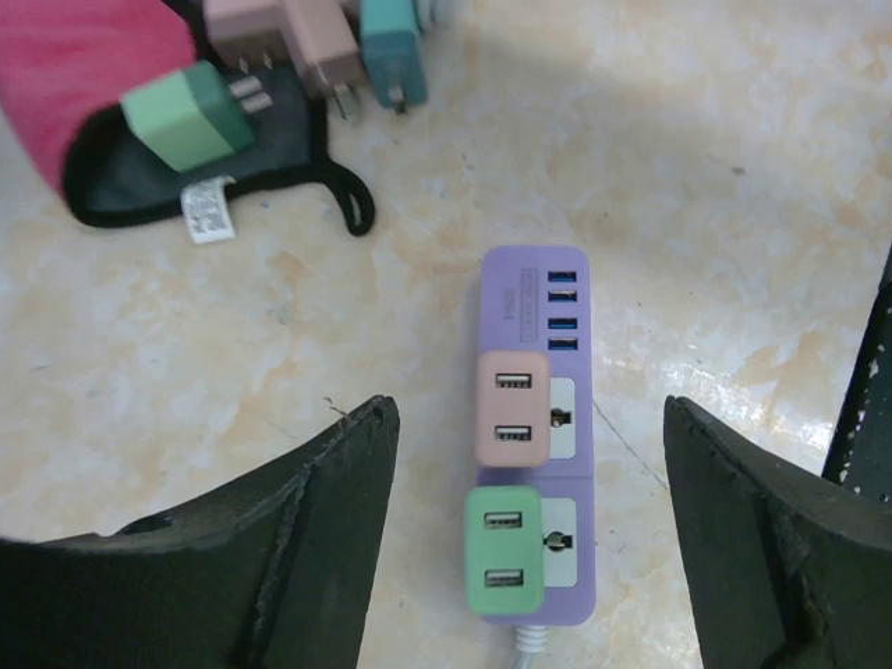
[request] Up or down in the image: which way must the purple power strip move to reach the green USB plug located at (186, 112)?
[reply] Up.
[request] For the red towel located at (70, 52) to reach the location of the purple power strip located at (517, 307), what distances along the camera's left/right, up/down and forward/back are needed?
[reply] 24.3 cm to the right, then 14.1 cm down, then 5.7 cm back.
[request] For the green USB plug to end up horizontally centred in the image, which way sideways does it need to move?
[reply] Right.
